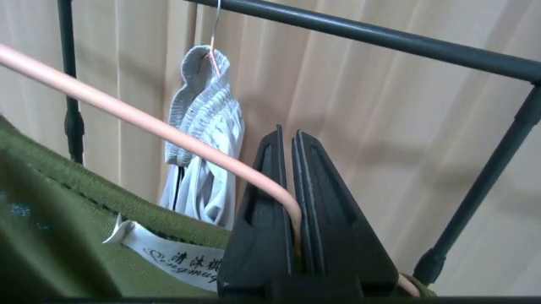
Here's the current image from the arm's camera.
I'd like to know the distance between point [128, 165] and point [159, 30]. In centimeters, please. about 47.3 centimeters
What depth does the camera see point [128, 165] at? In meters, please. about 0.937 meters
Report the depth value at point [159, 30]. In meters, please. about 0.699 meters
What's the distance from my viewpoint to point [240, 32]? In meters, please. about 0.666 meters
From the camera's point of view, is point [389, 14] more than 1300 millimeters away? no
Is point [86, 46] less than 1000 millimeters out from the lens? yes
